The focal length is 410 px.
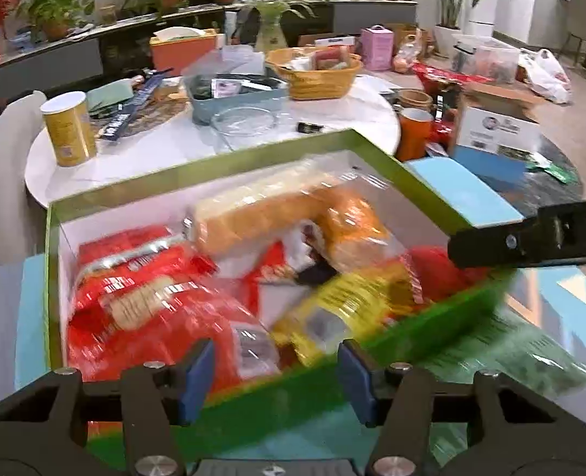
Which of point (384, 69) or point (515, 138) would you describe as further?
point (384, 69)

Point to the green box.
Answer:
[251, 174]

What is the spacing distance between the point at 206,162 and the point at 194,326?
0.153 m

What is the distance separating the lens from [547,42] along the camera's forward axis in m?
3.266

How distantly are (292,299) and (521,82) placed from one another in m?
2.809

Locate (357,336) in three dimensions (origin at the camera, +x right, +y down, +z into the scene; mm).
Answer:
(32, 47, 193)

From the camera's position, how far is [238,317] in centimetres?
21.8

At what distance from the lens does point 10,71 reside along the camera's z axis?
1.533 metres

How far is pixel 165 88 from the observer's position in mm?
775

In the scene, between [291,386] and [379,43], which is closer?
[291,386]

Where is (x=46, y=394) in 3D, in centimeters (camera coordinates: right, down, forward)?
(-5.7, 3.6, 7.7)

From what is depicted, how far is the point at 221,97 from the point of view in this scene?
0.683 m

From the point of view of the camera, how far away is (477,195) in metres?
0.399

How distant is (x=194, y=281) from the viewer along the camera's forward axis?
0.245 metres

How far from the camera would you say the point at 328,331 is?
0.197 meters

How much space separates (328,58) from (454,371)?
727 mm

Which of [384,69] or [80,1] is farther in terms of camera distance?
[384,69]

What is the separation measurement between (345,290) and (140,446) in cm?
16.4
